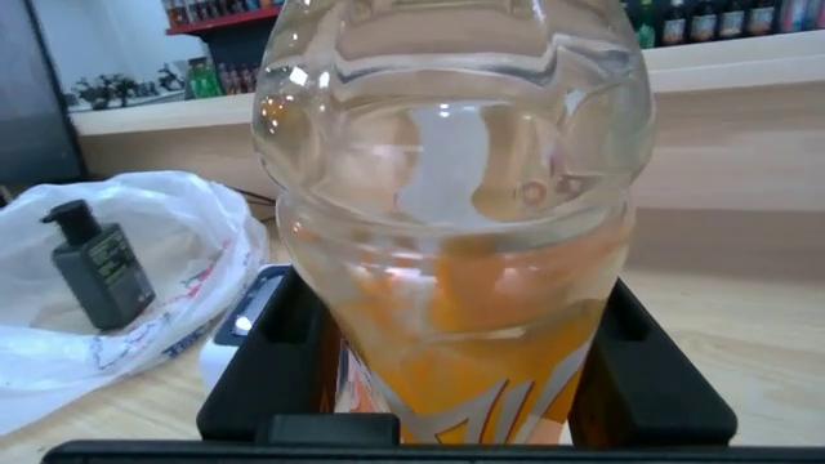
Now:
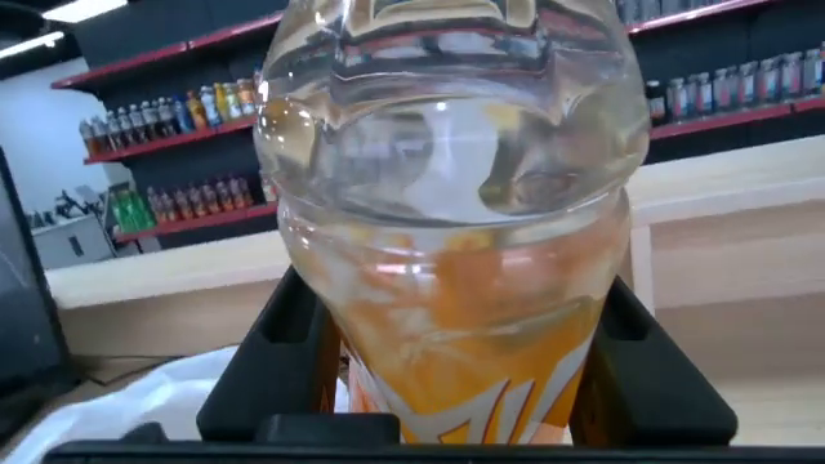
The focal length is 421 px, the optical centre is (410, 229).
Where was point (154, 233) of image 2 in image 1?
hidden
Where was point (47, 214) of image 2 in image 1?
[151, 85]
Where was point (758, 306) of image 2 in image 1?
[659, 214]
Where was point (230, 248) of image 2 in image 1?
[206, 101]
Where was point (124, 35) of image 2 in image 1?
out of view
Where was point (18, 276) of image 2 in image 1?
[48, 103]
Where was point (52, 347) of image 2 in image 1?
[73, 160]
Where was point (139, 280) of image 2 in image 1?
[129, 117]
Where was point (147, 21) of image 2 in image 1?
out of view
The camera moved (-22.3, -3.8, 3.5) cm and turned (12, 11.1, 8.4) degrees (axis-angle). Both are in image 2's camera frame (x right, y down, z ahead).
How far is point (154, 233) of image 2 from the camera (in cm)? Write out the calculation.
Same point in image 1: hidden, so can't triangulate
Depth ≈ 215.8 cm
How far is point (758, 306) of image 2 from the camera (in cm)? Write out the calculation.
Same point in image 1: (659, 214)
Lens distortion: small
With the camera's turn undone = (659, 214) rotated by (-12, -11.1, -8.4) degrees = (562, 272)
Parallax in x = 562 - 758 = -196 px
Pixels from centre = 562 - 410 = 152 px
Depth = (focal length × move right - pixels from centre × move ahead) / parallax = (421 × (-22.3) - 152 × 3.5) / (-196) = (-9388.3 - 532) / (-196) = -9920.3 / (-196) = 50.6 cm
